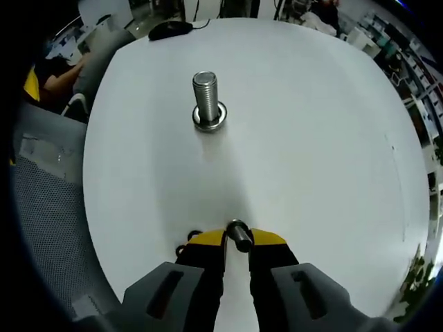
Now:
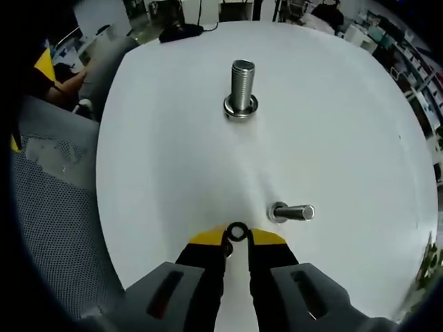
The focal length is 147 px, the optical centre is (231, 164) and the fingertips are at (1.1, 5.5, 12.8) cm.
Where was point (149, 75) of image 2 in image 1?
[134, 76]
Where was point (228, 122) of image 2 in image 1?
[197, 132]
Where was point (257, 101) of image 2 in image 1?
[226, 110]
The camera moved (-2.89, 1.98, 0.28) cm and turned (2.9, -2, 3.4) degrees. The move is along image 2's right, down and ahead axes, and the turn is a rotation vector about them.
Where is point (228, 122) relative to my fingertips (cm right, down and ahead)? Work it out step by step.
Match in image 1: (197, 132)
Lens distortion: small
Without the rotation = (197, 132) rotated by (-2.9, 2, -3.4) degrees = (201, 142)
Parallax in x = 201 - 228 = -27 px
Pixels from centre = 201 - 231 = -30 px
Depth = (focal length * move right - pixels from centre * move ahead) / parallax = (147 * (-2.89) - (-30) * 0.28) / (-27) = (-424.83 - (-8.4)) / (-27) = -416.43 / (-27) = 15.4 cm
Right of the camera ~ -0.4 cm
Down from the camera ~ -4.6 cm
Offset = (right, down, depth) - fingertips = (-0.4, -4.6, 15.4) - (1.1, 5.5, 12.8) = (-1.5, -10.1, 2.6) cm
Between the fingers? no
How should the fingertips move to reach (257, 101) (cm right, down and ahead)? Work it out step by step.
Match in image 1: (226, 110)
Lens distortion: small
Without the rotation = (226, 110) rotated by (-2.9, 2, -3.4) degrees = (228, 119)
Parallax in x = 228 - 257 = -29 px
Pixels from centre = 228 - 231 = -3 px
Depth = (focal length * move right - pixels from centre * move ahead) / parallax = (147 * (-2.89) - (-3) * 0.28) / (-29) = (-424.83 - (-0.84)) / (-29) = -423.99 / (-29) = 14.6 cm
Right of the camera ~ 2.7 cm
Down from the camera ~ -6.8 cm
Offset = (right, down, depth) - fingertips = (2.7, -6.8, 14.6) - (1.1, 5.5, 12.8) = (1.6, -12.3, 1.8) cm
Between the fingers? no
